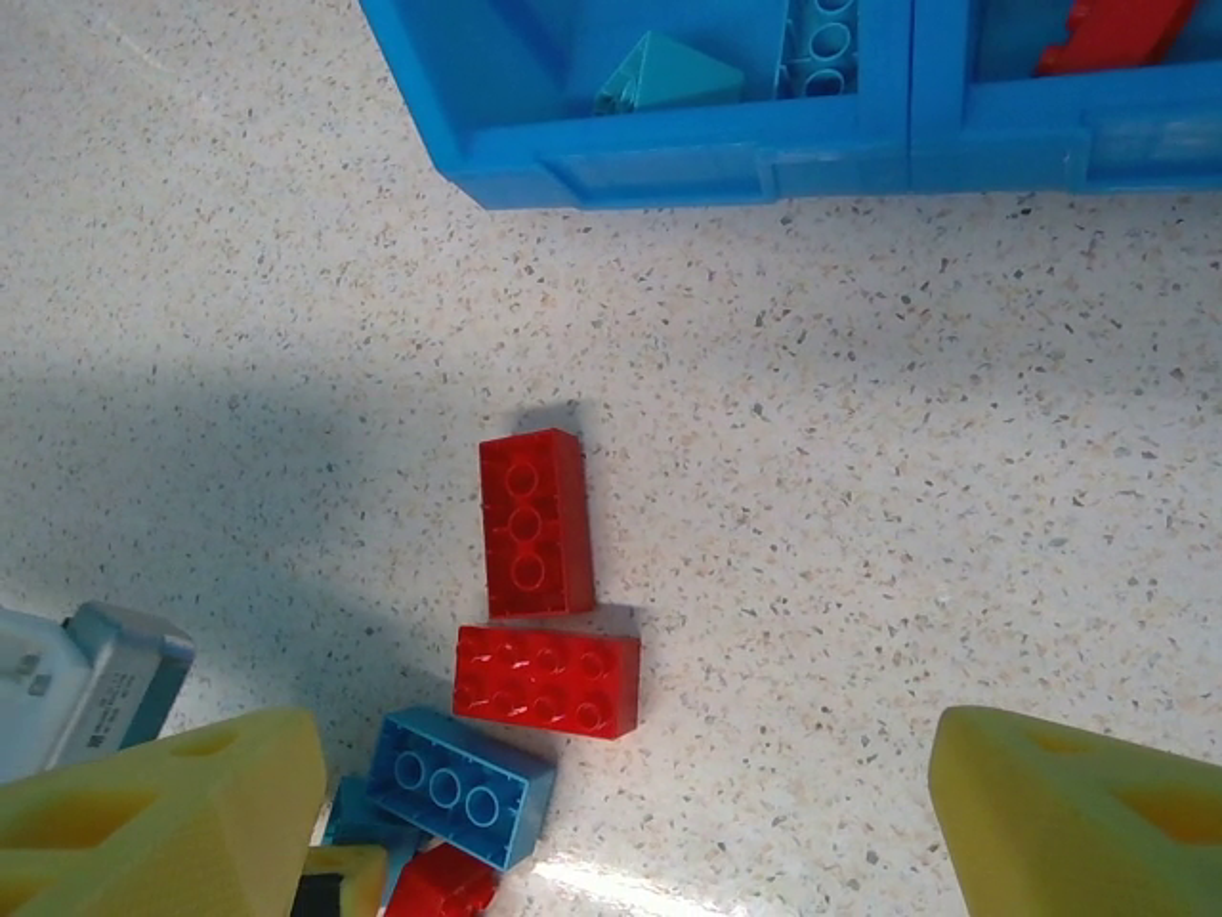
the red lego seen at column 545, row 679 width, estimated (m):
0.031
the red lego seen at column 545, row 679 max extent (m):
0.065
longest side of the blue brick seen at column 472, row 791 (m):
0.067
